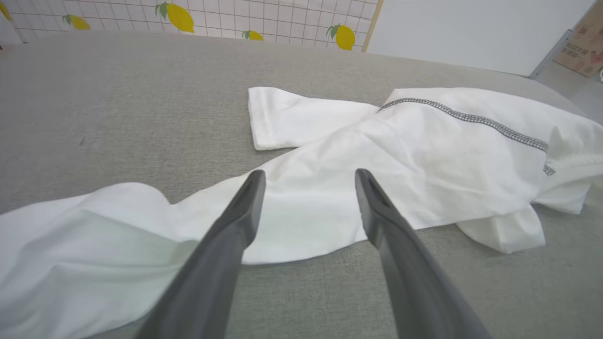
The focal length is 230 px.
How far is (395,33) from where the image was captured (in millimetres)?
1033

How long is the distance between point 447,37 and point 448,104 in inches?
46.01

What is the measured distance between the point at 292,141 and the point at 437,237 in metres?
0.148

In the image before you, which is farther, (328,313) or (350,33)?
(350,33)

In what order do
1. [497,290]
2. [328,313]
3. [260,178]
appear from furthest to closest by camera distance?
[497,290] > [328,313] > [260,178]

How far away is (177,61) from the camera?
0.933ft

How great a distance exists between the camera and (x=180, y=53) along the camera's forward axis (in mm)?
298

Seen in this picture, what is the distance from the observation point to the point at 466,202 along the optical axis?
0.181m

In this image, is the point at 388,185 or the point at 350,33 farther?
the point at 350,33

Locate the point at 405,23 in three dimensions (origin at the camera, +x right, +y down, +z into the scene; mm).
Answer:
(463, -616, 1006)

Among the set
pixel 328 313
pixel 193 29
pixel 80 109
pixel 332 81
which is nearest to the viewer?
pixel 328 313

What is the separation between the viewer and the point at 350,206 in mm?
181

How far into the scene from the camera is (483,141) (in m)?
0.188

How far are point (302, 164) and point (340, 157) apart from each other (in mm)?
32

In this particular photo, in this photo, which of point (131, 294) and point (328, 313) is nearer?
point (131, 294)

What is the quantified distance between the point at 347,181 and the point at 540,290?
187mm

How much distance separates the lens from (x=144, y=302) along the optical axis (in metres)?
0.125

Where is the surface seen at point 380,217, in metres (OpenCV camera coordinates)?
(0.028, 0.020, 0.080)

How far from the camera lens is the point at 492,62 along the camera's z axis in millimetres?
1215

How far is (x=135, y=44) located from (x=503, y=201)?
0.448m

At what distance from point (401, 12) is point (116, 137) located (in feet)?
3.777

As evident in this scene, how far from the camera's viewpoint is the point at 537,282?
184mm

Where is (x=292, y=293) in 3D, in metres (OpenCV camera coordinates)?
(-0.006, 0.087, 0.150)
